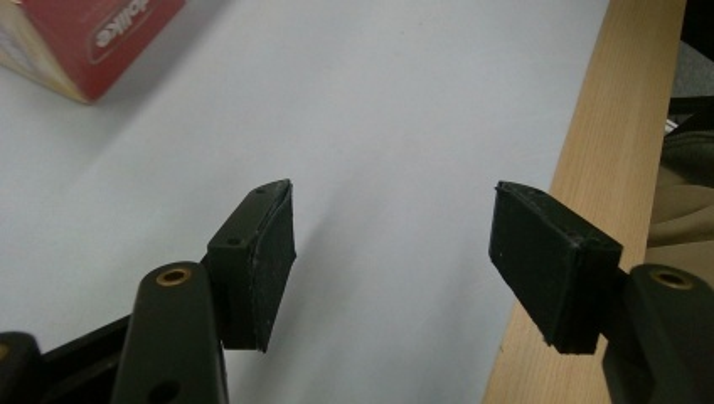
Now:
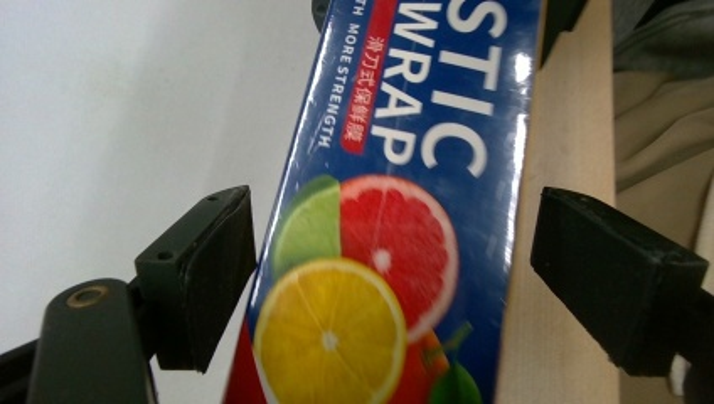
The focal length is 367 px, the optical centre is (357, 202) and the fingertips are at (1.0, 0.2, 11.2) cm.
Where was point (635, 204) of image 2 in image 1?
[663, 260]
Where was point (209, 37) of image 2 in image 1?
out of view
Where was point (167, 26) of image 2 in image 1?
out of view
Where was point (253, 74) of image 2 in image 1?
out of view
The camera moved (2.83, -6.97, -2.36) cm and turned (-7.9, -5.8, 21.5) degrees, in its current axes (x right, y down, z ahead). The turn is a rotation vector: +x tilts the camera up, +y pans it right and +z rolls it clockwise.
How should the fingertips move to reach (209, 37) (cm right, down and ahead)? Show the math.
Match in image 1: out of view, so can't triangulate
Estimated depth ≈ 20.4 cm
Right of the camera = (x − centre x) × depth / focal length = (209 − 357) × 20.4 / 367 = -8.2 cm
Down from the camera = (y − centre y) × depth / focal length = (37 − 202) × 20.4 / 367 = -9.2 cm
Offset = (right, down, depth) − fingertips = (-8.2, -9.2, 20.4) − (1.0, 0.2, 11.2) = (-9.2, -9.4, 9.2) cm
If I closed now, would that point be between the fingertips? no
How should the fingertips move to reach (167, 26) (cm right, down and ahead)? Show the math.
Match in image 1: out of view, so can't triangulate
Estimated depth ≈ 20.6 cm
Right of the camera ≈ -10.8 cm
Down from the camera ≈ -10.0 cm
Offset = (right, down, depth) − fingertips = (-10.8, -10.0, 20.6) − (1.0, 0.2, 11.2) = (-11.8, -10.2, 9.4) cm
If I closed now, would that point be between the fingertips? no
